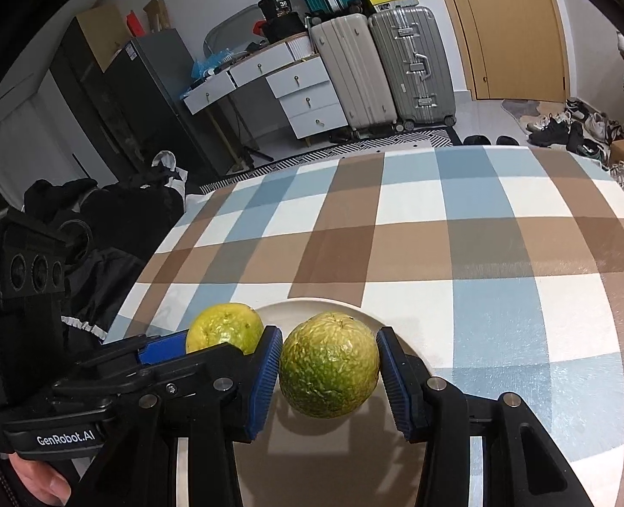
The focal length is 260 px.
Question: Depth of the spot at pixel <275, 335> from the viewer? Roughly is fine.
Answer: 109mm

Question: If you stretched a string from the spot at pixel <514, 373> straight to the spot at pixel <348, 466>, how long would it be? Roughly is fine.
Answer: 108mm

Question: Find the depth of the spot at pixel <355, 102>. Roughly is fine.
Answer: 1328mm

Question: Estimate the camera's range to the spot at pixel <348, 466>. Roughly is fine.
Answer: 107mm

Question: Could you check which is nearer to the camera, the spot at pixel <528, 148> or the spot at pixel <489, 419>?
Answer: the spot at pixel <489, 419>

